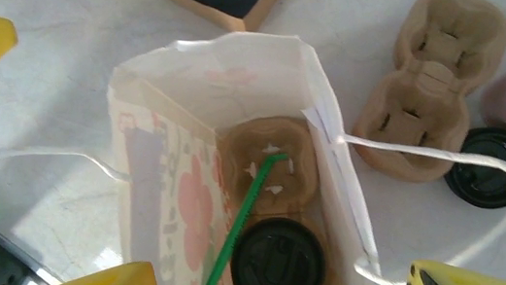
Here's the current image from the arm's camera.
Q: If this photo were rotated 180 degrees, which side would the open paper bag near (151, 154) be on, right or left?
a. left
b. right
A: b.
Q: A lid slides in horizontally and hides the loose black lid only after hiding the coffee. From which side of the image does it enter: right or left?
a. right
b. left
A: b.
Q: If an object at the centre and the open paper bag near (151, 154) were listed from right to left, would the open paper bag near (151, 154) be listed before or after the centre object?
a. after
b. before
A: a.
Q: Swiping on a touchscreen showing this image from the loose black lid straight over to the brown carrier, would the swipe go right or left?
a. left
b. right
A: a.
